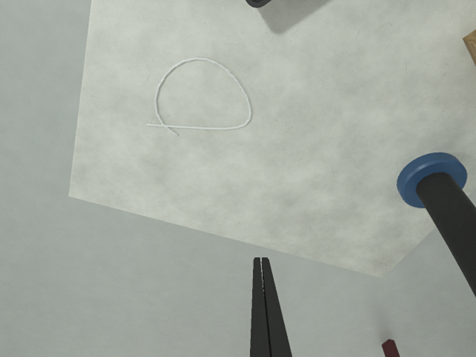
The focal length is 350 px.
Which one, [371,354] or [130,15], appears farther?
[371,354]

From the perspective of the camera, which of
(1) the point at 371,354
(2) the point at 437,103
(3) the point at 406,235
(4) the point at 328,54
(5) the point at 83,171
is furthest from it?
(1) the point at 371,354

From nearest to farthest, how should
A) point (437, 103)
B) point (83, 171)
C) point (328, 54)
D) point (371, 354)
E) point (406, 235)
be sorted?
point (328, 54) → point (437, 103) → point (83, 171) → point (406, 235) → point (371, 354)

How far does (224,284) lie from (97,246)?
0.698 meters

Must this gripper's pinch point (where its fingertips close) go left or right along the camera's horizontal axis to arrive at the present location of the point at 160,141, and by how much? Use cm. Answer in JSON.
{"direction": "left", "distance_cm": 11.4}

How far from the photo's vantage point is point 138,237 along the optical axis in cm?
169.8

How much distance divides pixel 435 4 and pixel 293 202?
0.306m

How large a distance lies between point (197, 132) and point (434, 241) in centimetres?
166.4

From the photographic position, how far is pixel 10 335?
7.447 ft

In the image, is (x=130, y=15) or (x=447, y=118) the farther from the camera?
(x=447, y=118)

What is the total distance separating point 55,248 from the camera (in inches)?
68.74

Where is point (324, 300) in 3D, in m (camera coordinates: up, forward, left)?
(-0.706, 2.031, -0.503)

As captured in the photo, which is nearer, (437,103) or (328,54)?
(328,54)

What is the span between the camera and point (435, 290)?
77.75 inches

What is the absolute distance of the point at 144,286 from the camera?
1942 millimetres

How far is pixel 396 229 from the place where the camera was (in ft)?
1.899

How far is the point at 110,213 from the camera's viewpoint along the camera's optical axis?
1.602 m

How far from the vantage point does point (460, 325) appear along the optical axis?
7.236 feet

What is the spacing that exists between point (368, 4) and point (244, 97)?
0.168 metres

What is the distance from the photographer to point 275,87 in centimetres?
42.6

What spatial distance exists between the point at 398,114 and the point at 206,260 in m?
1.498

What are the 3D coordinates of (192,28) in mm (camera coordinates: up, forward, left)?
(164, 384, 50)

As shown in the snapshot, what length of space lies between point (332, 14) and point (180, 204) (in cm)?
33.3

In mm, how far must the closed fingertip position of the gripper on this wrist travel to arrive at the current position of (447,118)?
418

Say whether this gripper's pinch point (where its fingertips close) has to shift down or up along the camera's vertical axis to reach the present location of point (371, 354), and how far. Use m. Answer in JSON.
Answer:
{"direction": "down", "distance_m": 1.192}

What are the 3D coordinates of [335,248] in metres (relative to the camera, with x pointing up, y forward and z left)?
(-0.122, 0.608, -0.170)

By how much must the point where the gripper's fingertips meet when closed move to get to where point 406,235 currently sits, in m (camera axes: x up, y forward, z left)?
(-0.062, 0.442, -0.274)
